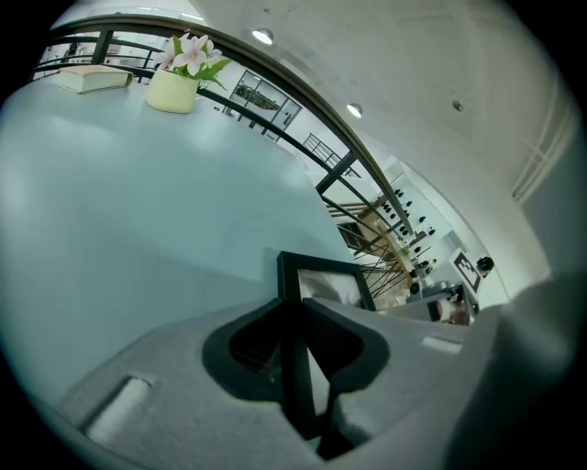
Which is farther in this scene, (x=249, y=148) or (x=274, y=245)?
(x=249, y=148)

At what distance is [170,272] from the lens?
7.2 centimetres

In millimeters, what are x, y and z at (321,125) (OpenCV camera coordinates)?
(1282, -4832, 5270)

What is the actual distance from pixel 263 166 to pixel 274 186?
0.066 metres

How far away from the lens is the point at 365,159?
721mm

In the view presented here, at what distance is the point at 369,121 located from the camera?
11.542ft

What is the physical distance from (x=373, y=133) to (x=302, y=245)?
5.454m

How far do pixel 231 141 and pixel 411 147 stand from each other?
465.4 centimetres

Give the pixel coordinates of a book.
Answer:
[93, 79]

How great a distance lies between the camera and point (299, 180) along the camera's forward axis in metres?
0.361

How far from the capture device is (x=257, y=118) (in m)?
0.478

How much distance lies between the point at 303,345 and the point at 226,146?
318 mm

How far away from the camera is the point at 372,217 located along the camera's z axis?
409.0cm

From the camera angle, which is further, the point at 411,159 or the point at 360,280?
the point at 411,159

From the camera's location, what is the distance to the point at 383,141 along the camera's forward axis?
11.334 ft

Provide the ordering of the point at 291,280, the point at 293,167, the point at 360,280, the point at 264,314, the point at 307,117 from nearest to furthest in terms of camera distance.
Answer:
the point at 264,314, the point at 291,280, the point at 360,280, the point at 293,167, the point at 307,117

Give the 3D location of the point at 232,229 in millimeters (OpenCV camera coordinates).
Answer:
(-59, -3, 129)

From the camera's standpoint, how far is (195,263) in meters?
0.088
